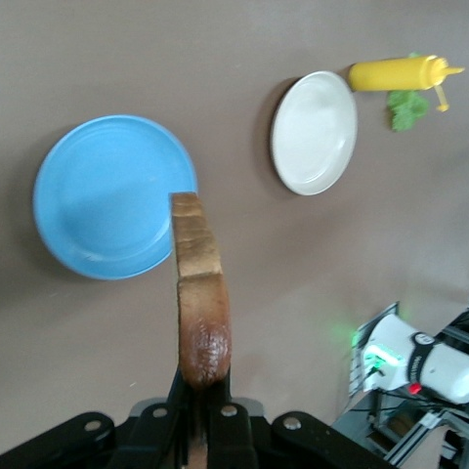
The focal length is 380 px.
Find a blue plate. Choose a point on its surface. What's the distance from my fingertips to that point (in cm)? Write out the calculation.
Where the fingertips would meet: pixel (203, 381), depth ≈ 16.4 cm
Blue plate: pixel (107, 180), depth ≈ 45.5 cm
Forward = object depth − fingertip depth = 45.5 − 16.4 = 29.1 cm
Right of the fingertips ≈ -13.3 cm
Down from the fingertips ≈ -13.3 cm
Distance = √(forward² + right² + down²) = √(29.1² + (-13.3)² + (-13.3)²) = 34.6 cm
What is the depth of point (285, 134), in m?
0.615
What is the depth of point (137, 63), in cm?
44.4
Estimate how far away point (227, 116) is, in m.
0.543
